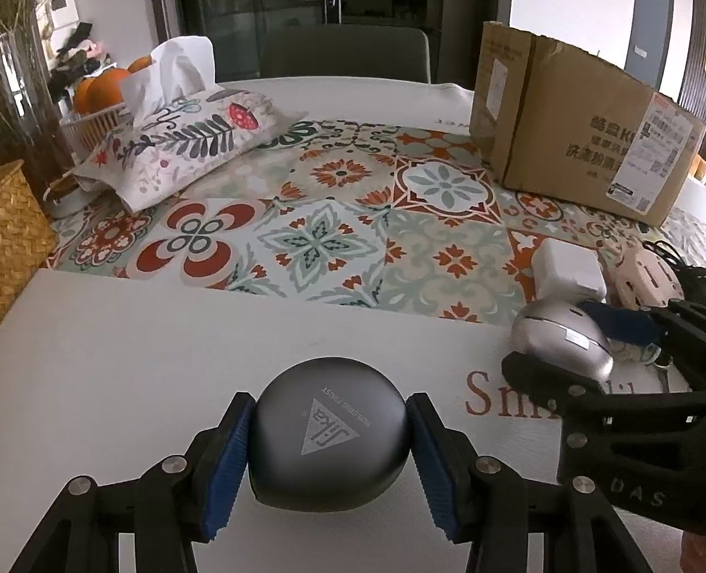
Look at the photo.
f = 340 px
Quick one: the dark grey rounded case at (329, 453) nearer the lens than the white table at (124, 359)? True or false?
true

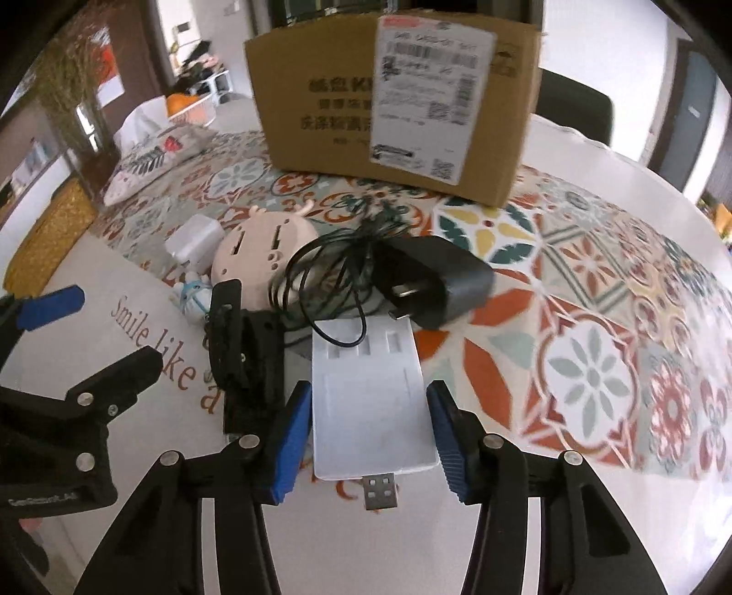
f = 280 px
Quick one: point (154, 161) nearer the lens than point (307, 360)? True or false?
false

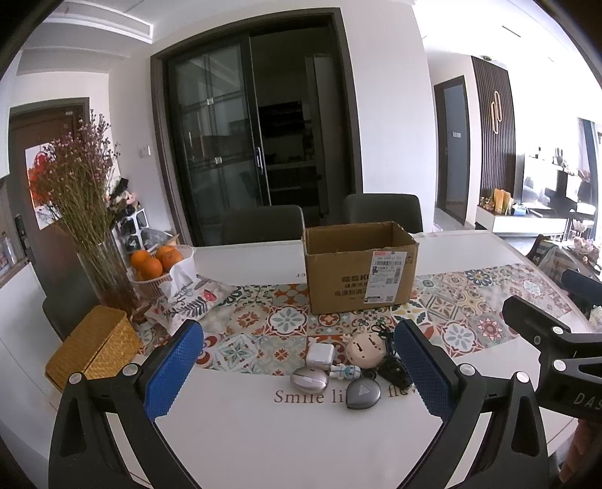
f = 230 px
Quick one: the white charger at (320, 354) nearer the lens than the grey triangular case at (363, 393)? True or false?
false

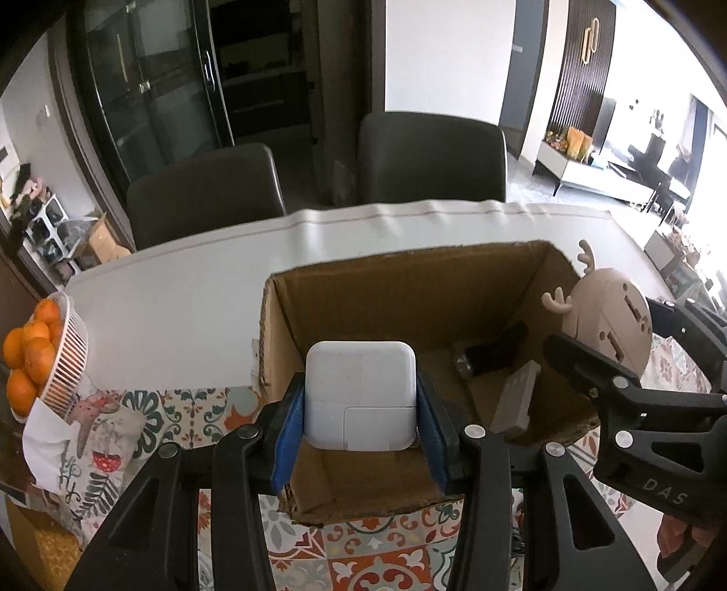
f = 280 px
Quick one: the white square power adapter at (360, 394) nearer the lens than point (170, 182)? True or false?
true

